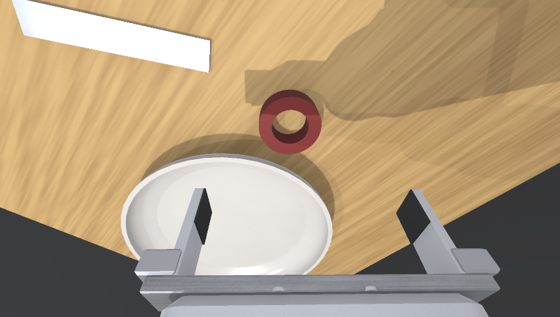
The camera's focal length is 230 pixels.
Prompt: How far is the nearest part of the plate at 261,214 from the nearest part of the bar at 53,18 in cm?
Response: 6.8

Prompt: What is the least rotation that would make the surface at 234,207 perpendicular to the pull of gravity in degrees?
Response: 0

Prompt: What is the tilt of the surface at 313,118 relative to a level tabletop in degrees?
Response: 0

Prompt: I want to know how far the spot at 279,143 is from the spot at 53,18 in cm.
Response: 18.4

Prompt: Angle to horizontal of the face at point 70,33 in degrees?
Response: 0

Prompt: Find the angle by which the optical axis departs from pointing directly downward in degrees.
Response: 33

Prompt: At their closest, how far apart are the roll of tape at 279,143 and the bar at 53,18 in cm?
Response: 5.1

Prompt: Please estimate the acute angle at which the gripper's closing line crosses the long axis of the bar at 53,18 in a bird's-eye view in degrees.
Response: 10

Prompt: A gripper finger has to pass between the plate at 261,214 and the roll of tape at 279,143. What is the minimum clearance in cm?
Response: 1.0

